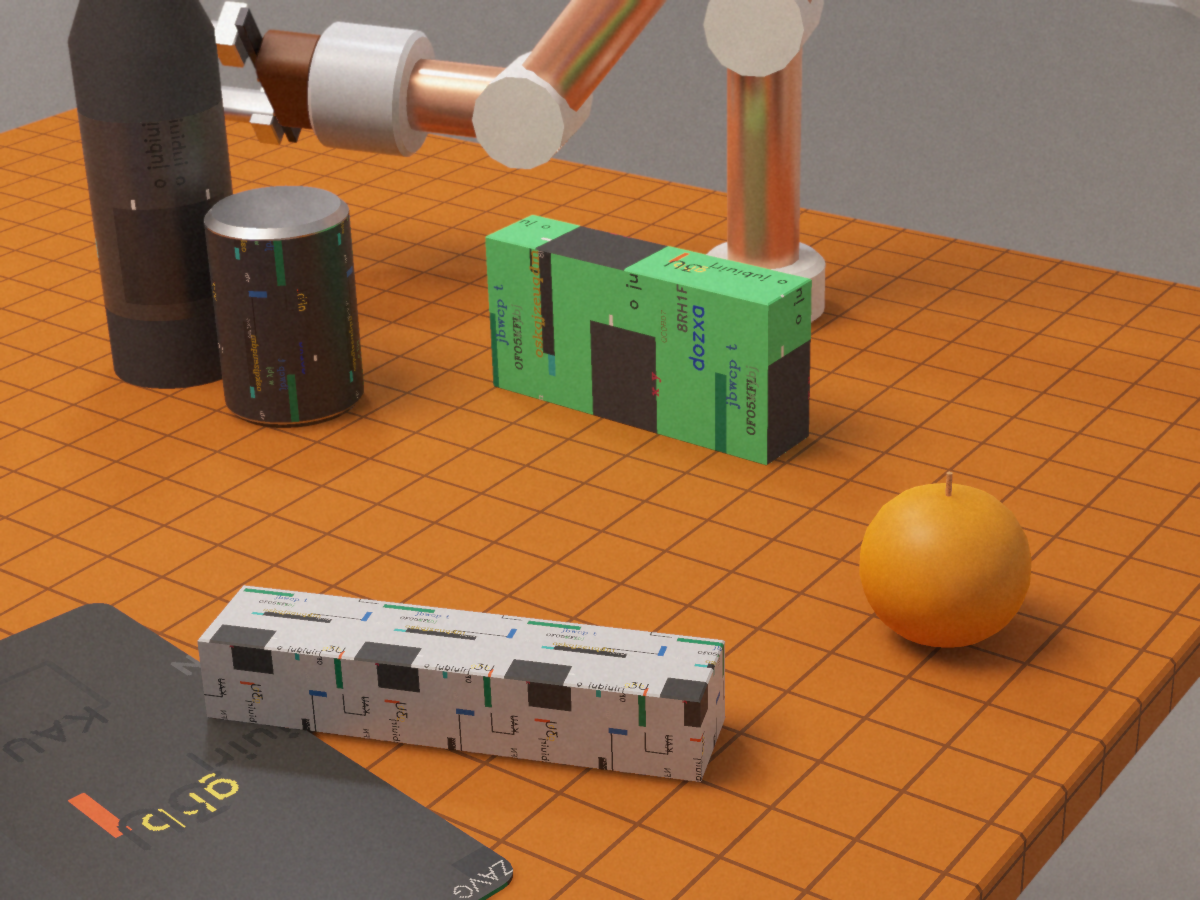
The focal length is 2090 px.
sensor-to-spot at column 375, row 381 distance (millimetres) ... 1142
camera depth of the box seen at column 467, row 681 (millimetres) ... 800
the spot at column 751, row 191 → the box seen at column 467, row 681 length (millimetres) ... 451
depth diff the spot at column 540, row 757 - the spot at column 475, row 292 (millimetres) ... -450
